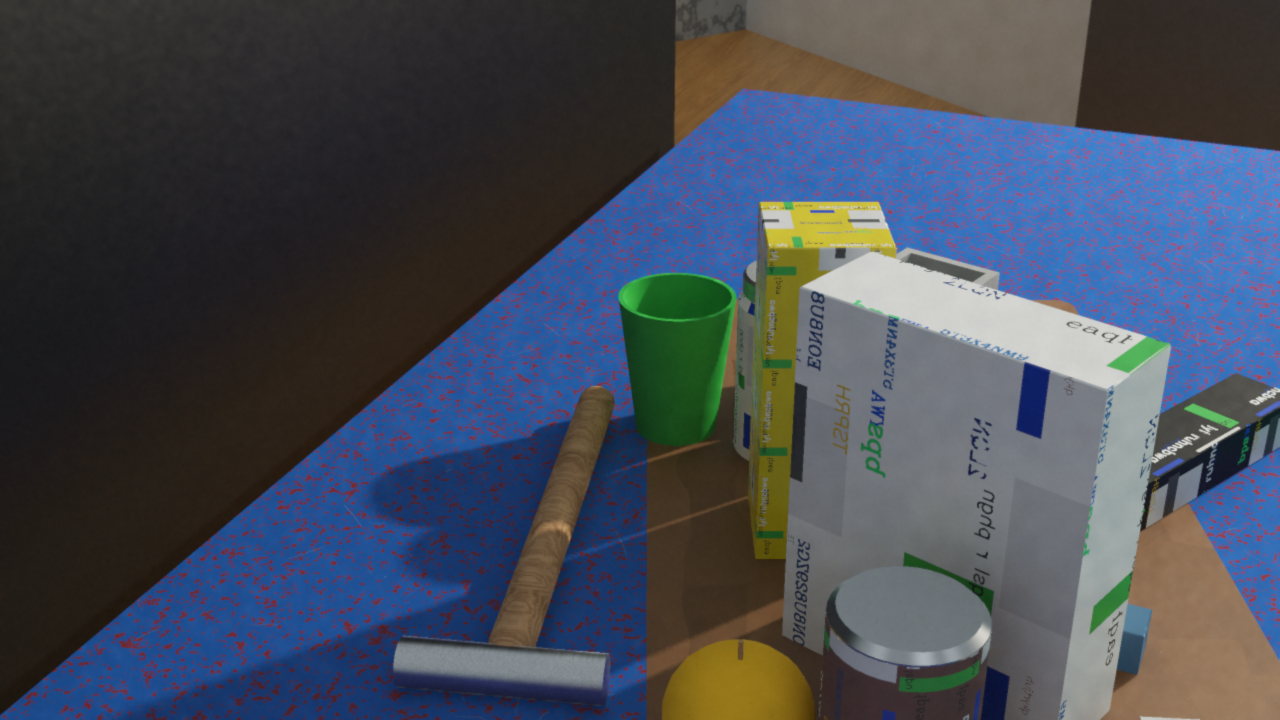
front-most of the box at (1210,442), the point at (889,470) = The point at (889,470).
distance camera to the cup at (676,353) = 102.0 cm.
camera depth of the point at (1194,495) = 99.7 cm.
lens-to-hammer at (527,597) distance = 86.1 cm.
range to the point at (668,357) = 102.2 cm.
